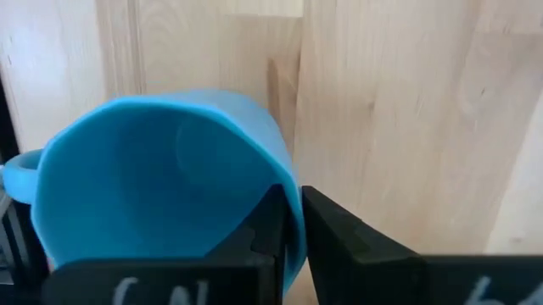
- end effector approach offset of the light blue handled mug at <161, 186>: 3.1 cm
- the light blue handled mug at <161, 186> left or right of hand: left
